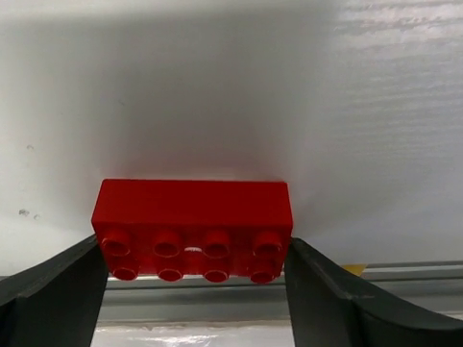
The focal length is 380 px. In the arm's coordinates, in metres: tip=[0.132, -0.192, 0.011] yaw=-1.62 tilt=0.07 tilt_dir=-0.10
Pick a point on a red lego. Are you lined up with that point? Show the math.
Red lego: at (170, 229)
Spot straight below the gripper: (192, 243)
Gap right in the picture ~ -0.006 m
Gap up in the picture ~ 0.026 m
Picture right, in the arm's axes = (cos(yaw), sin(yaw)) = (cos(-1.62), sin(-1.62)) = (-0.049, -0.999)
Picture up, in the arm's axes = (-sin(yaw), cos(yaw)) = (0.999, -0.049)
Move = gap right * picture right + gap up * picture up = -0.006 * (-0.049, -0.999) + 0.026 * (0.999, -0.049) = (0.026, 0.005) m
New position = tip + move = (0.132, -0.192) + (0.026, 0.005) = (0.158, -0.187) m
Length of the move = sqrt(0.026**2 + 0.005**2) = 0.026 m
Lined up (within 0.02 m)? 0.026 >= 0.02, so no
